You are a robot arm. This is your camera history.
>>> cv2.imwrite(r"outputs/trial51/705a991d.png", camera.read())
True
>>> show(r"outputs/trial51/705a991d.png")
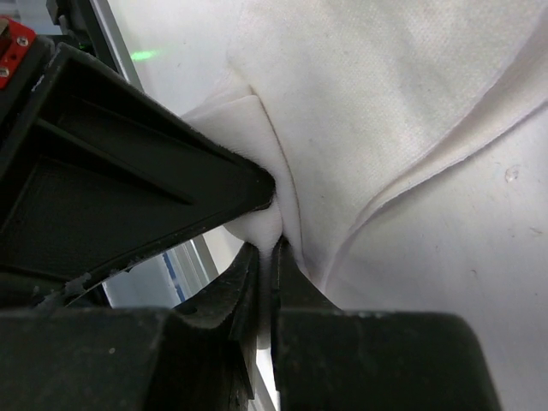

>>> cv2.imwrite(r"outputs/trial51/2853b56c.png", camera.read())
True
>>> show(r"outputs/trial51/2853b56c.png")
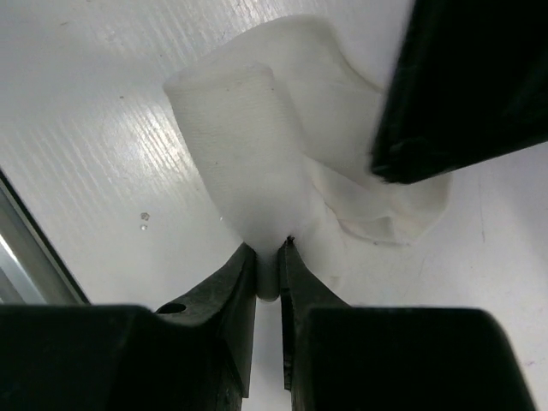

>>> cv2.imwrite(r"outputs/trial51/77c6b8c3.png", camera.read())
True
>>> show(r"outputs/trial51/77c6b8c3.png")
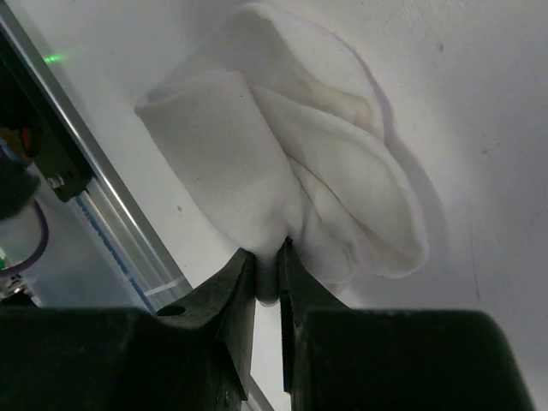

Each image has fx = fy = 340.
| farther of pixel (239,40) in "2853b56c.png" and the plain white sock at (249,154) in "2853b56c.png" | pixel (239,40) in "2853b56c.png" |
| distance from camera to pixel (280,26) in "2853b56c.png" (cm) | 14.8 |
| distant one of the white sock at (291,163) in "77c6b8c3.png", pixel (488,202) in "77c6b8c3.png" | white sock at (291,163) in "77c6b8c3.png" |
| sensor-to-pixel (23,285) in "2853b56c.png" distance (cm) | 15.8 |
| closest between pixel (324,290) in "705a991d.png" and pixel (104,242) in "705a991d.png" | pixel (104,242) in "705a991d.png" |
